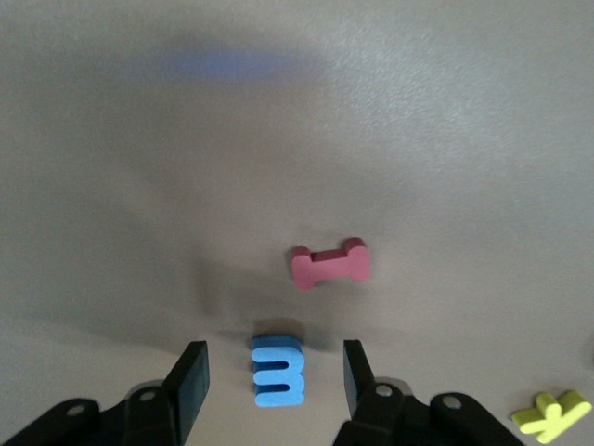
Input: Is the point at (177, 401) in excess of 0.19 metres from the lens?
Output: no
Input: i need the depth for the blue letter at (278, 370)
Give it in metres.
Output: approx. 0.166 metres
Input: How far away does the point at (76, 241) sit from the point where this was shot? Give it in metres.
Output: approx. 0.145 metres
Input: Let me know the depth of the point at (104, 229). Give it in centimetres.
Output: approx. 14.4 centimetres
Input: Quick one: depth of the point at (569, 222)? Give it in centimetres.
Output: approx. 15.3 centimetres
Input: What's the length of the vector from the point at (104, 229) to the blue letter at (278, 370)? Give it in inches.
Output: approx. 3.9 inches
